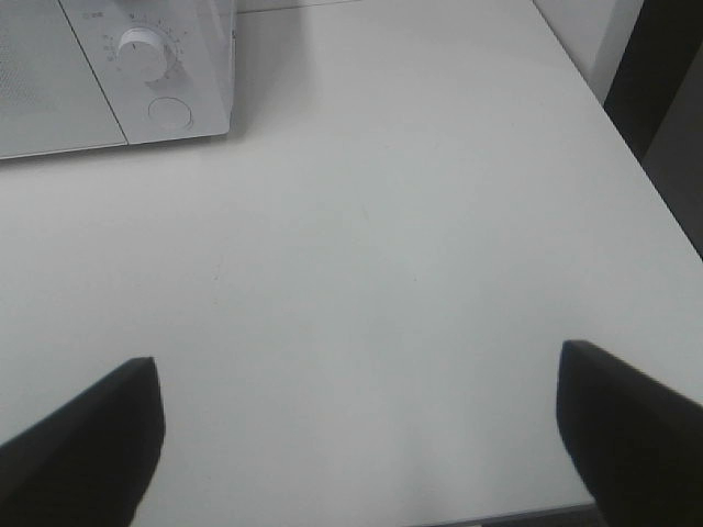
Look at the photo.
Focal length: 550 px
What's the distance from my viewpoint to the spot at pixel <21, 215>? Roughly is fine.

Depth: 0.48 meters.

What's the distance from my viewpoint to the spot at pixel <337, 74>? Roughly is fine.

Depth: 0.58 meters.

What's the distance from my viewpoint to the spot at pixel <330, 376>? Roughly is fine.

Depth: 0.37 meters.

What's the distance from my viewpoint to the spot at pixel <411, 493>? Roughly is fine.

Depth: 0.33 meters.

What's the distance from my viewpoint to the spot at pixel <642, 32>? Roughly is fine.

Depth: 0.51 meters.

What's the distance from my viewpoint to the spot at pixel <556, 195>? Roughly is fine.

Depth: 0.47 meters.

